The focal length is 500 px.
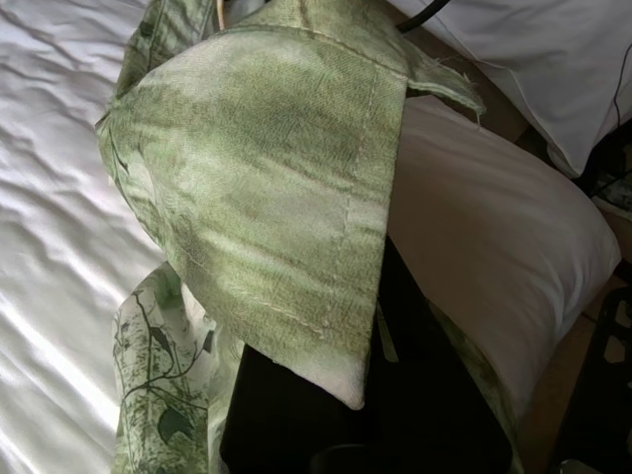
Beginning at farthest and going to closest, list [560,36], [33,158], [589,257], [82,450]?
[560,36]
[589,257]
[33,158]
[82,450]

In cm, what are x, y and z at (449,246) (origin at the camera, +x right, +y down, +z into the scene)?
(13.5, 1.0, 51.8)

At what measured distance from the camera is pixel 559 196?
590mm

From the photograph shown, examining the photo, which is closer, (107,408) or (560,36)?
(107,408)

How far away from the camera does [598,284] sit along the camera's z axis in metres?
0.595

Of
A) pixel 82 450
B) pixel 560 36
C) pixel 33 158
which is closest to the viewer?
pixel 82 450

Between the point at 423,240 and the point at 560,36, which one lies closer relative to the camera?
the point at 423,240

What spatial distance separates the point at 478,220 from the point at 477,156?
0.095 metres

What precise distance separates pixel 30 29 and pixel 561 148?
3.656 feet

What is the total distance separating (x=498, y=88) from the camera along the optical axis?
1.223 metres

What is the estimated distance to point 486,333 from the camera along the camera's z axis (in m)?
0.481

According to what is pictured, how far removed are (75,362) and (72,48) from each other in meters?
0.377

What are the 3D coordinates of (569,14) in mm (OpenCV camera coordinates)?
(499, -443, 1015)

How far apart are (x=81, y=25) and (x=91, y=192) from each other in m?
0.246

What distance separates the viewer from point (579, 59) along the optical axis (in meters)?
1.054

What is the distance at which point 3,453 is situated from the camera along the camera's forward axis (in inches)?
12.97

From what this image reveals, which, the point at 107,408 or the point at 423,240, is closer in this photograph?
the point at 107,408

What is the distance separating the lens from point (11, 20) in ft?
1.812

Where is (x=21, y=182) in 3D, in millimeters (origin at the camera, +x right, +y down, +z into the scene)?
(-285, -53, 453)

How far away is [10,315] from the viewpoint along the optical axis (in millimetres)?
384

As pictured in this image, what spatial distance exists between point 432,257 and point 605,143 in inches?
34.82

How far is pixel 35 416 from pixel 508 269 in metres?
0.451

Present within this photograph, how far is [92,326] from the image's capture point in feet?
1.278
